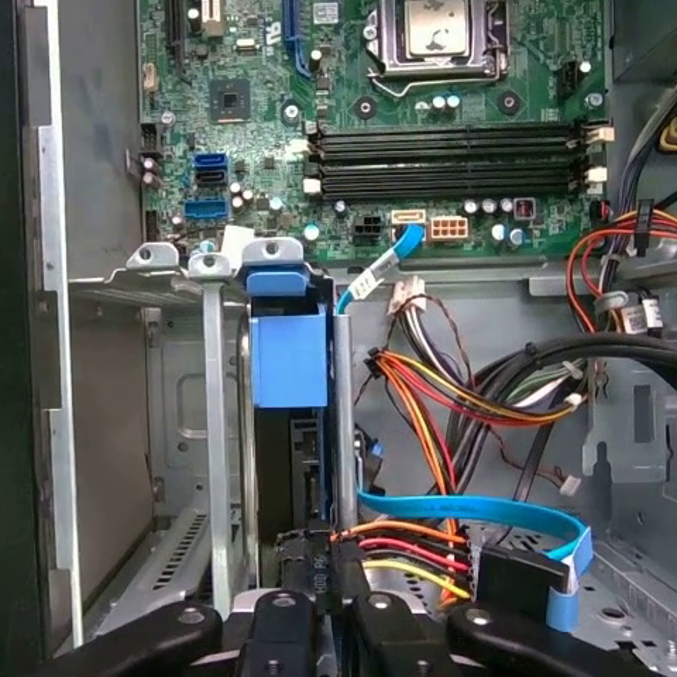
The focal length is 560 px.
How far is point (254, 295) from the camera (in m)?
0.159
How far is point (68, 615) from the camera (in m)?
0.156
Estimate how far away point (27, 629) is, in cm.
14.8
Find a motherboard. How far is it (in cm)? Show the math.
Location: (332, 123)
Edges: (141, 131), (611, 131)
Size in the image = 611 - 141 = 470 px
True size ≈ 24.0 cm
Depth = focal length · true size / size in the image = 560 · 24.0 / 470 = 28.6 cm
